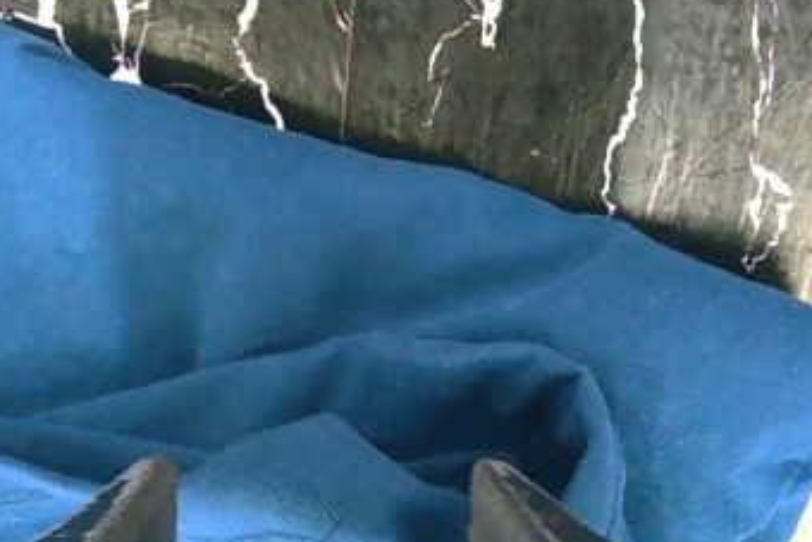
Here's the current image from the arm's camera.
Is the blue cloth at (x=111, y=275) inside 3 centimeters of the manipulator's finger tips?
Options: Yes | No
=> No
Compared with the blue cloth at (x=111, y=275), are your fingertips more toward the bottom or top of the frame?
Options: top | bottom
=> bottom
